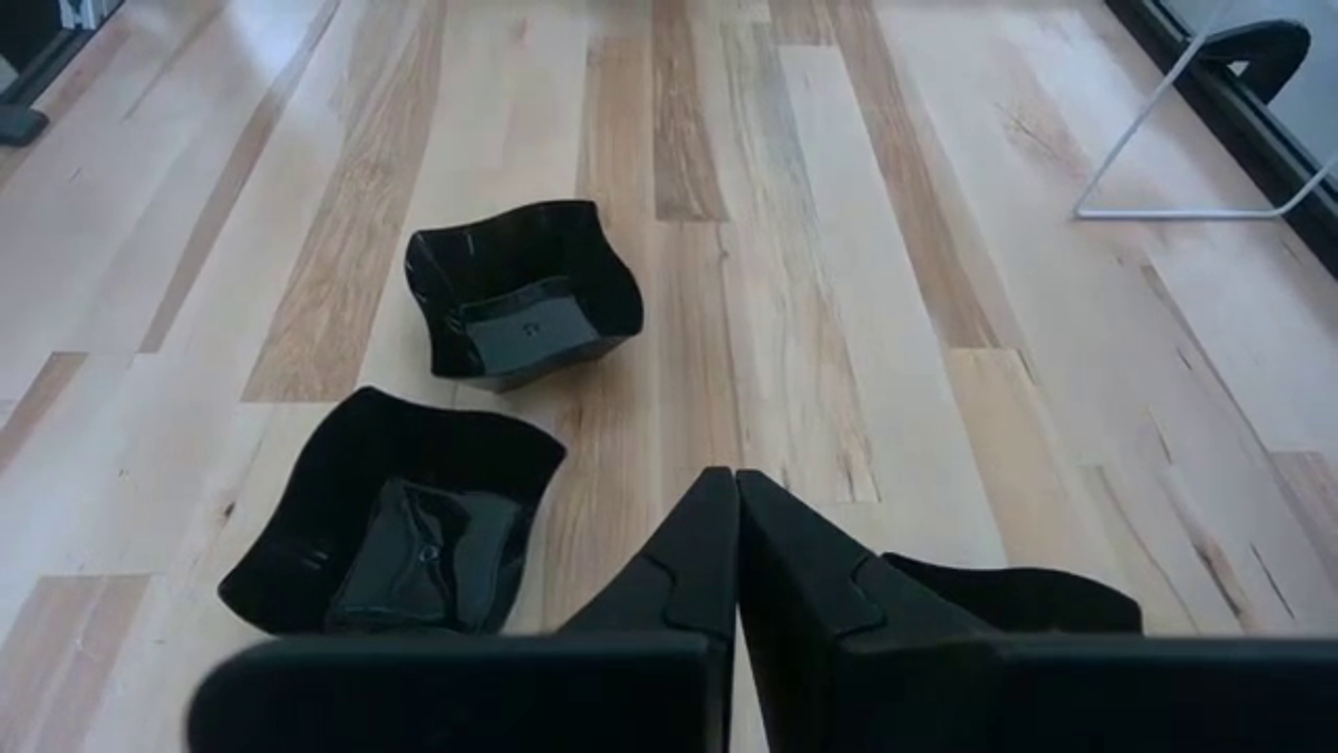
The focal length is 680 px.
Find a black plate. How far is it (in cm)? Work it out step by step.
Pixel: (523, 283)
Edges: (427, 320), (625, 267)
Apparent size = sqrt((625 - 427)^2 + (320 - 267)^2) = 205 px
True size ≈ 9.1 cm
Depth = focal length * true size / apparent size = 680 * 9.1 / 205 = 30.2 cm
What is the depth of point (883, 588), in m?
0.066
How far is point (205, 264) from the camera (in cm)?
32.9
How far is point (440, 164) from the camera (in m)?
0.381
